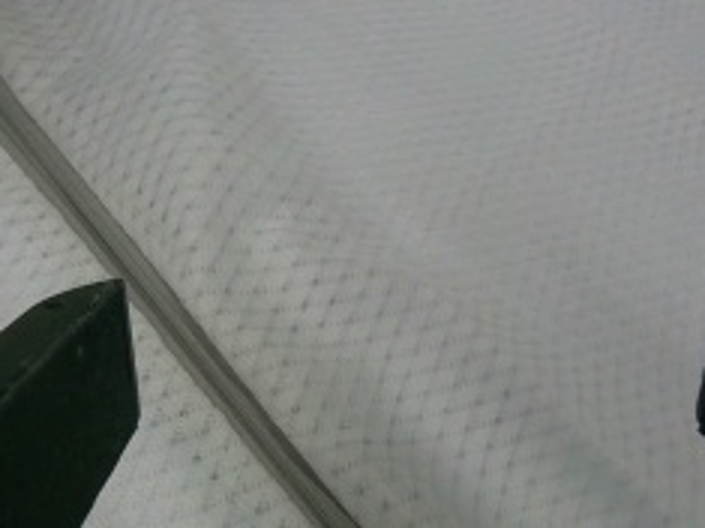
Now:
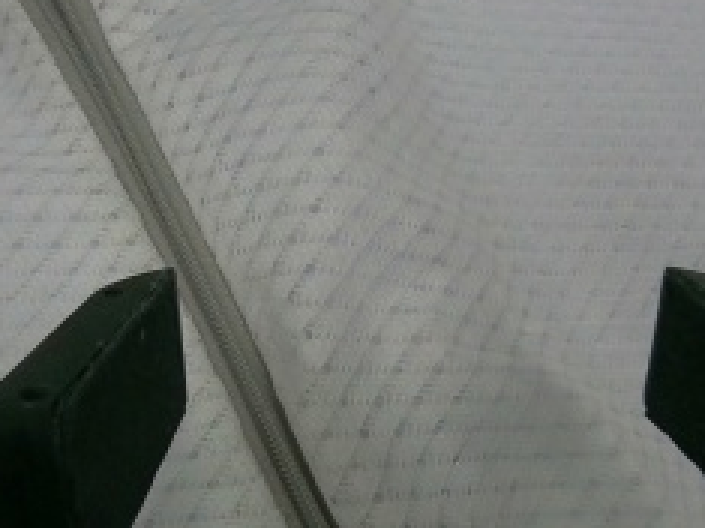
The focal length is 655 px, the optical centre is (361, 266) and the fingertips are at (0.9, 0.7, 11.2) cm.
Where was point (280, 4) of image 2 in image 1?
[146, 53]
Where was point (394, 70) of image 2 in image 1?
[240, 90]
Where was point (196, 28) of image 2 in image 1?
[84, 78]
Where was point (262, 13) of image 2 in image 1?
[133, 61]
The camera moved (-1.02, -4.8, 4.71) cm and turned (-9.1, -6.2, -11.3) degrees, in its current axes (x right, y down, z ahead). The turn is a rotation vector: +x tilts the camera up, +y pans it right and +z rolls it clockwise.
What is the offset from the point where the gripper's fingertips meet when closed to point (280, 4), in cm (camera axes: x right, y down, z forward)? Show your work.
In image 1: (146, 53)
Lens distortion: small
With the camera's turn undone = (146, 53) rotated by (9.1, 6.2, 11.3) degrees = (267, -95)
Parallax in y = -95 − 4 = -99 px
Pixels from centre = -95 − 266 = -361 px
Depth = (focal length × move down − pixels from centre × move ahead) ÷ parallax = (655 × (-4.8) − (-361) × 4.71) ÷ (-99) = (-3144 − (-1700.31)) ÷ (-99) = -1443.69 ÷ (-99) = 14.6 cm
Right of the camera = (x − centre x) × depth ÷ focal length = (280 − 361) × 14.6 ÷ 655 = -1.8 cm
Down from the camera = (y − centre y) × depth ÷ focal length = (4 − 266) × 14.6 ÷ 655 = -5.8 cm
Offset = (right, down, depth) − fingertips = (-1.8, -5.8, 14.6) − (0.9, 0.7, 11.2) = (-2.7, -6.5, 3.4) cm
If I closed now, would that point be between the fingertips? no
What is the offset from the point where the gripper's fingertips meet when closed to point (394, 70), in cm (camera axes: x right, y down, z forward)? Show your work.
In image 1: (240, 90)
Lens distortion: small
With the camera's turn undone = (240, 90) rotated by (9.1, 6.2, 11.3) degrees = (356, -39)
Parallax in y = -39 − 70 = -109 px
Pixels from centre = -39 − 266 = -305 px
Depth = (focal length × move down − pixels from centre × move ahead) ÷ parallax = (655 × (-4.8) − (-305) × 4.71) ÷ (-109) = (-3144 − (-1436.55)) ÷ (-109) = -1707.45 ÷ (-109) = 15.7 cm
Right of the camera = (x − centre x) × depth ÷ focal length = (394 − 361) × 15.7 ÷ 655 = 0.8 cm
Down from the camera = (y − centre y) × depth ÷ focal length = (70 − 266) × 15.7 ÷ 655 = -4.7 cm
Offset = (right, down, depth) − fingertips = (0.8, -4.7, 15.7) − (0.9, 0.7, 11.2) = (-0.1, -5.4, 4.5) cm
If I closed now, would that point be between the fingertips? no
